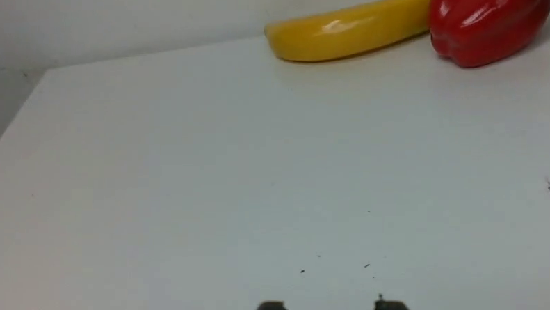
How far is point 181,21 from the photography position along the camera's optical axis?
0.537 m

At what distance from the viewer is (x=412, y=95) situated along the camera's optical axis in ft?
1.391

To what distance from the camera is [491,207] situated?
32.2 cm

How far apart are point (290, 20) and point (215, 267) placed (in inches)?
9.10

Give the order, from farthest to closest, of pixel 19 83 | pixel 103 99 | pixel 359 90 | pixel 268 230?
pixel 19 83
pixel 103 99
pixel 359 90
pixel 268 230

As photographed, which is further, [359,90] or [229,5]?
[229,5]

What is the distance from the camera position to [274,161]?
394mm

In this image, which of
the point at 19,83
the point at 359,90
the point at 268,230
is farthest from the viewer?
the point at 19,83

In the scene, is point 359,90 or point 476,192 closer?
point 476,192

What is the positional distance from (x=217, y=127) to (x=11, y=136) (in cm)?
16.0

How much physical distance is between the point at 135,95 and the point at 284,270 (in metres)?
0.242

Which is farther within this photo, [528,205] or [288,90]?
[288,90]

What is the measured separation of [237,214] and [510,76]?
20.9 cm

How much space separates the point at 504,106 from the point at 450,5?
79 millimetres

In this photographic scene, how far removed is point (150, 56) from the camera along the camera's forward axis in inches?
21.74

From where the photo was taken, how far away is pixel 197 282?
1.057 ft

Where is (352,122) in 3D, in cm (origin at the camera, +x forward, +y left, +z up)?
(41.3, -5.1, 2.2)

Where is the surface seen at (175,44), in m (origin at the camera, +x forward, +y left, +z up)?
(0.551, 0.084, 0.093)

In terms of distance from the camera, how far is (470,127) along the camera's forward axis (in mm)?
384

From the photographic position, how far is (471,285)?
11.18 inches

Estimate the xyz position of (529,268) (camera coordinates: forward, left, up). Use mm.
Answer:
(285, -119, -53)

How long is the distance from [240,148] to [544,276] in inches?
8.15

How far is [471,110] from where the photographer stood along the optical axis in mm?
397
